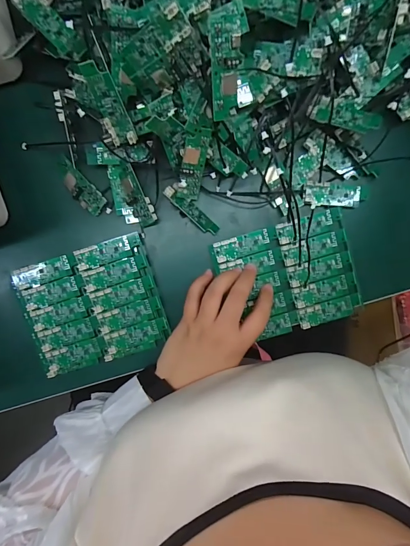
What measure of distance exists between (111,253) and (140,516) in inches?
9.51

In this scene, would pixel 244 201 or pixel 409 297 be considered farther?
pixel 409 297

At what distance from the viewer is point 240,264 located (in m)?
0.363

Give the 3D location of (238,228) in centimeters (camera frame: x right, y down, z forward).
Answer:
(3.7, -4.8, 37.1)

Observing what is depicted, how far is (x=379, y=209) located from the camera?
38.3 centimetres

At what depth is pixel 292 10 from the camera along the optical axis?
0.289m

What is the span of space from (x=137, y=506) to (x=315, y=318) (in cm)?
25.6

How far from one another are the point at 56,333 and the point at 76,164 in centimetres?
18.3

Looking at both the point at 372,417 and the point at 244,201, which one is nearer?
the point at 372,417

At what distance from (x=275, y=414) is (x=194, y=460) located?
7.2 cm

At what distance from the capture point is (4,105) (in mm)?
355

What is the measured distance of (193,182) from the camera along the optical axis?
34.4 cm

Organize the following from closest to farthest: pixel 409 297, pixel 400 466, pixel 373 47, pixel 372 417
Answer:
pixel 400 466 → pixel 372 417 → pixel 373 47 → pixel 409 297

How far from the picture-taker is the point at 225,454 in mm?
230

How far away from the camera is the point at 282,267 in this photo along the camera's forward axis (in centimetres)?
36.8

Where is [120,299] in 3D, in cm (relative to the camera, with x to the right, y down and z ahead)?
(-9.3, 3.0, 35.6)

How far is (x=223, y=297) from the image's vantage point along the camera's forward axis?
13.17 inches

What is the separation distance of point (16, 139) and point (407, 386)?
451 mm

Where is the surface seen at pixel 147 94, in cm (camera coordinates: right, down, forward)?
(-5.4, -16.4, 31.8)

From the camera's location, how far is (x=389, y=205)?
378 millimetres

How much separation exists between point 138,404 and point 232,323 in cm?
12.9

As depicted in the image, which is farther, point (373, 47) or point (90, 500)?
point (373, 47)

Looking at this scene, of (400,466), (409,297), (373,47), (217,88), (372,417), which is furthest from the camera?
(409,297)
